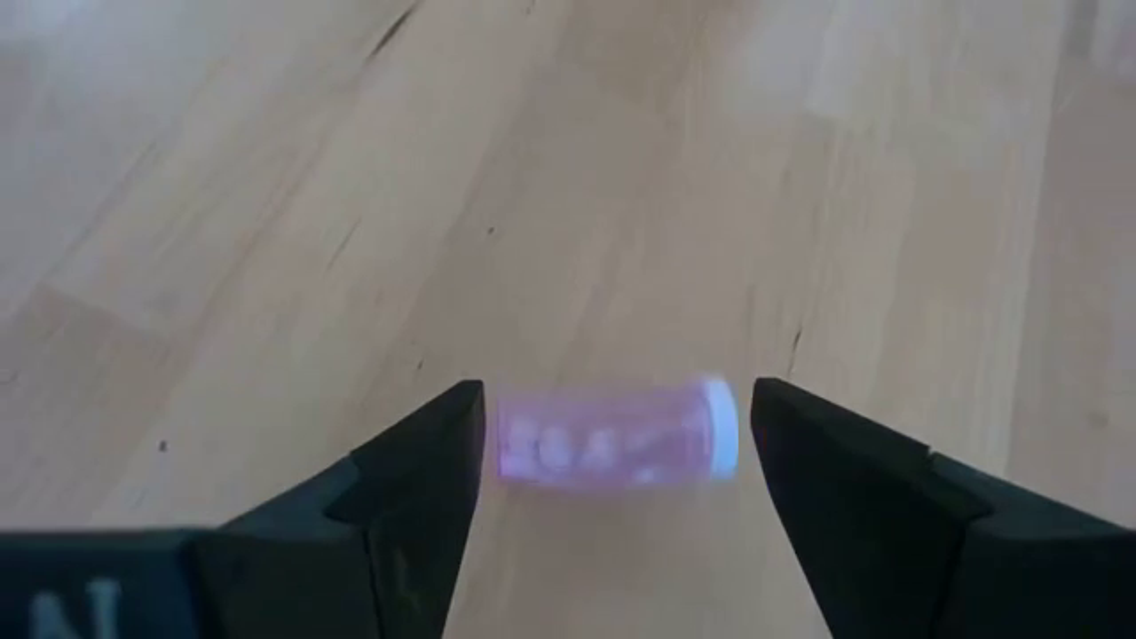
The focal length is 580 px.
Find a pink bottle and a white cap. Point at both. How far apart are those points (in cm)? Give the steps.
Pink bottle: at (648, 437), depth ≈ 16.5 cm
White cap: at (716, 387), depth ≈ 17.3 cm
Gap across the image ≈ 2.5 cm
Depth gap = 17.3 - 16.5 = 0.8 cm
Total distance = √(gap across the image² + depth gap²) = √(2.5² + 0.8²) = 2.6 cm
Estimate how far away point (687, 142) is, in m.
0.20
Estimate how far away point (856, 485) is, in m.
0.08
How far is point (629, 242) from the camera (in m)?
0.18
